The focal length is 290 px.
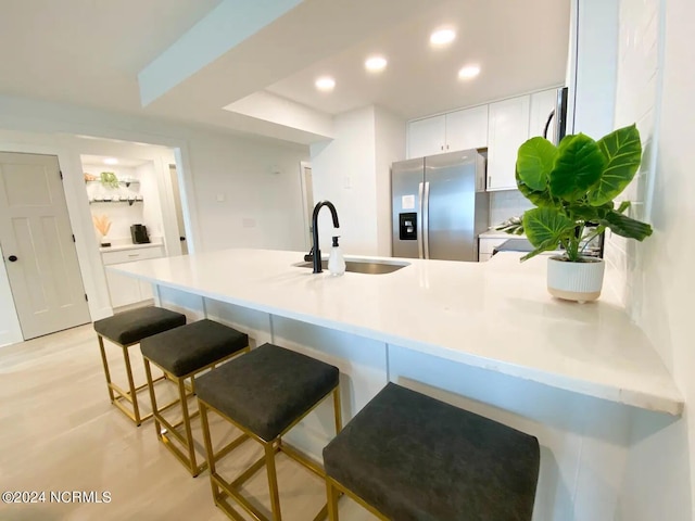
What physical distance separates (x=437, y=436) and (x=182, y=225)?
498 cm

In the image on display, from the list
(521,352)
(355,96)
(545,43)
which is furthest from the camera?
(355,96)

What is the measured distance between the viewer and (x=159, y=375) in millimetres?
2297

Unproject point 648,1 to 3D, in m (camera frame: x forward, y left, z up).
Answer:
(0.61, -0.64, 0.55)

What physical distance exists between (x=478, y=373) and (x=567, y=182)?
0.58m

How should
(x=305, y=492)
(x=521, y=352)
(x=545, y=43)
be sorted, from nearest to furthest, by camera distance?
(x=521, y=352) < (x=305, y=492) < (x=545, y=43)

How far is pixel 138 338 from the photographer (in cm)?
164

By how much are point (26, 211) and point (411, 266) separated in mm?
3990

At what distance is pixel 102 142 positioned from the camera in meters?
3.53

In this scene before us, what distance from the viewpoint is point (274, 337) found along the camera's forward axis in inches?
56.7

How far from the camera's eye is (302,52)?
5.33ft

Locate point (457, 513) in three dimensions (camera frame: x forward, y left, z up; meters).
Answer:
(0.55, -0.21, -0.49)

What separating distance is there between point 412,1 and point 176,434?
2.39 m

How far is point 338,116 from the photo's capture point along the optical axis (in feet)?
11.3

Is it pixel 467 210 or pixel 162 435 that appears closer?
pixel 162 435

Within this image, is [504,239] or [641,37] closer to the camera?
[641,37]

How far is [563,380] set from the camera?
0.50 metres

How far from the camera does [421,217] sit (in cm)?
325

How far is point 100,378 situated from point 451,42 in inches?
144

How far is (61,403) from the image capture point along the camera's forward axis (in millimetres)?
1967

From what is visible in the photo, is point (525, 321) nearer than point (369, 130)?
Yes

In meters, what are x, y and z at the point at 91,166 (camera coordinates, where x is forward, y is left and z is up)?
(4.25, 3.80, 1.40)

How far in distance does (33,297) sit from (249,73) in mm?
3391
